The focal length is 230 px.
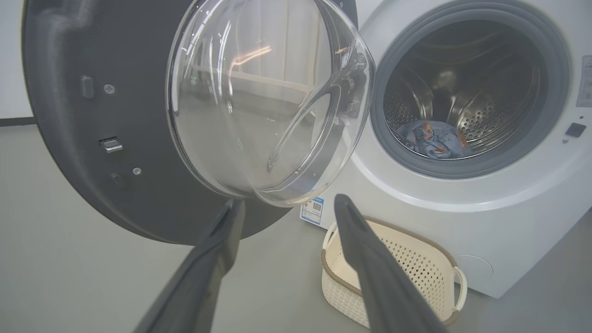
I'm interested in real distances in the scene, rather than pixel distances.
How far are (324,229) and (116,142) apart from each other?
0.639 metres

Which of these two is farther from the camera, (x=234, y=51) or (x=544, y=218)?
(x=544, y=218)

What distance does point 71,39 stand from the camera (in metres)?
0.142

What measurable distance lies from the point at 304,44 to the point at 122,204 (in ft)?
0.837

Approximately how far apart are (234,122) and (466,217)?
53.1 centimetres

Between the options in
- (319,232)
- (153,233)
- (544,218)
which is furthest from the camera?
(319,232)

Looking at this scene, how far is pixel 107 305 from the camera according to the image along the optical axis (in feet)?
1.550

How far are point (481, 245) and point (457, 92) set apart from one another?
451 mm

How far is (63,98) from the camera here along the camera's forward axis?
0.479 feet

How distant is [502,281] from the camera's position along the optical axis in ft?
1.675

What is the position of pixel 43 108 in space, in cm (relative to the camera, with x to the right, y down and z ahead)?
(-16.8, -3.5, 14.2)

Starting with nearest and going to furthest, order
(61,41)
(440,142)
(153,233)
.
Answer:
(61,41), (153,233), (440,142)

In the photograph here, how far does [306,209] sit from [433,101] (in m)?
0.532

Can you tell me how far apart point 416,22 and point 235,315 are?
26.93 inches

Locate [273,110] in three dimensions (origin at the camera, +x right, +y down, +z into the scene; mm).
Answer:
(-27, -60, 268)

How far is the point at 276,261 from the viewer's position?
0.617m

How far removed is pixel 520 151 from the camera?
1.342 feet

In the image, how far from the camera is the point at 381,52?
0.444m

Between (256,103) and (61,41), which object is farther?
(256,103)

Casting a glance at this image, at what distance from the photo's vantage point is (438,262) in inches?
20.91

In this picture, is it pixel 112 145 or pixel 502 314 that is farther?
pixel 502 314

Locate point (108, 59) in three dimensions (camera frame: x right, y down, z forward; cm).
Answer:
(-13.7, -7.5, 16.1)

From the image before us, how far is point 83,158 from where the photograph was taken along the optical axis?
16.6 centimetres
